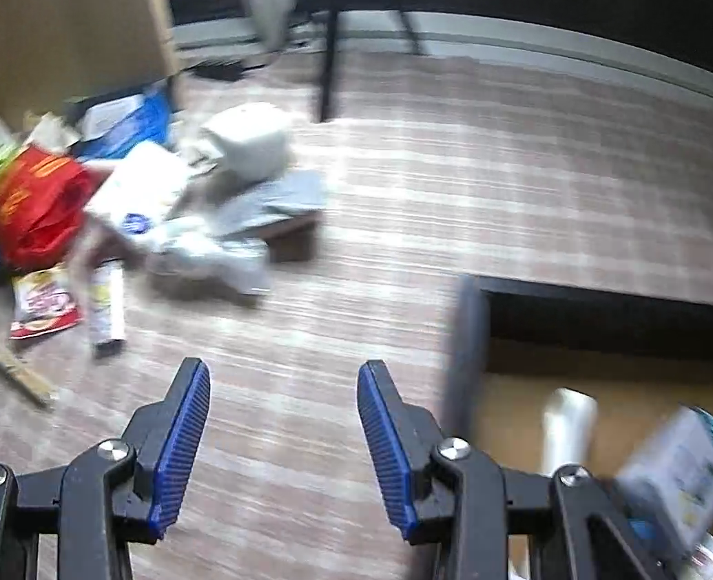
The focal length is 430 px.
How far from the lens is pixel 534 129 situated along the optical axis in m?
0.329

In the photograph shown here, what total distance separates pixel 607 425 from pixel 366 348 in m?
0.153

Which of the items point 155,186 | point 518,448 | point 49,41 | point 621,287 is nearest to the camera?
point 518,448

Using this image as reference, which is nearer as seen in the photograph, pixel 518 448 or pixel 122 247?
pixel 518 448

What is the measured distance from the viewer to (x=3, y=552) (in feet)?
0.138

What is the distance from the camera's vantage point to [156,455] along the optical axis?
7.5 cm

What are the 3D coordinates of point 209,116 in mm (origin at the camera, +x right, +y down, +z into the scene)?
(-134, -163, 358)

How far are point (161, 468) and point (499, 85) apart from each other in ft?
1.347

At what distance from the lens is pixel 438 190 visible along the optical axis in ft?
0.976

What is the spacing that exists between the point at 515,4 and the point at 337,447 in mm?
470

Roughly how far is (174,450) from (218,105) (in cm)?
36.8

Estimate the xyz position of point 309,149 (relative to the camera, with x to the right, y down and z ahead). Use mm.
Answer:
(-36, -112, 325)

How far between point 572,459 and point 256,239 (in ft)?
0.733

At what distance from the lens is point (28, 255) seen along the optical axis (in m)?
0.248

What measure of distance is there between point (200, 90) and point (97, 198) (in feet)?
0.643

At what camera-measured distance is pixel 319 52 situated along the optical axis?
40.4 centimetres

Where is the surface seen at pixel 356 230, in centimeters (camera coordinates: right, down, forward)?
(0.0, -3.9, 28.3)

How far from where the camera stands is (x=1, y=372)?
23.2 centimetres

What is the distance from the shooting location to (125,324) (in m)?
0.253

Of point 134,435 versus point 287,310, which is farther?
point 287,310

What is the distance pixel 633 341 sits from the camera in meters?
0.217

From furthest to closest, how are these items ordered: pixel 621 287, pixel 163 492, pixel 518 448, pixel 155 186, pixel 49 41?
pixel 49 41 → pixel 155 186 → pixel 621 287 → pixel 518 448 → pixel 163 492
